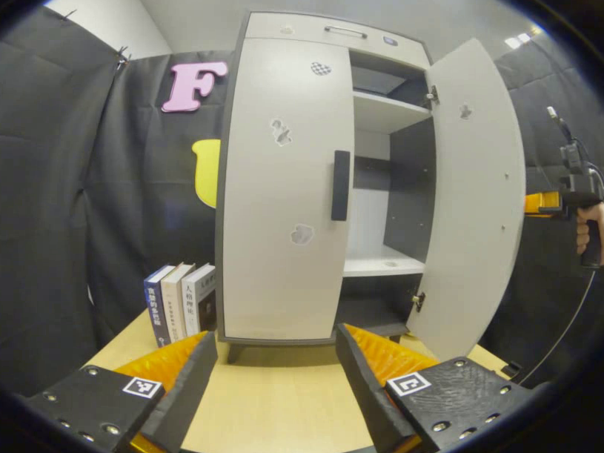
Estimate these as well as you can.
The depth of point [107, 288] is 81.7 cm.
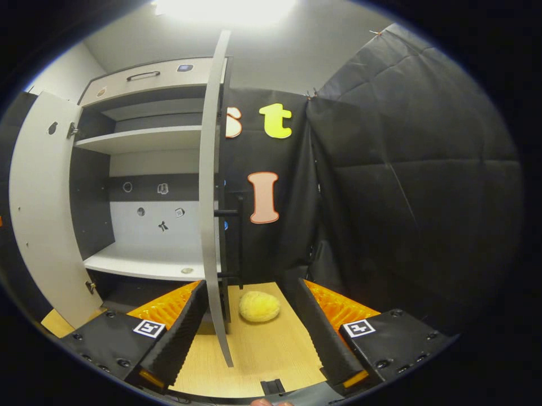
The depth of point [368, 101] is 45.0 cm.
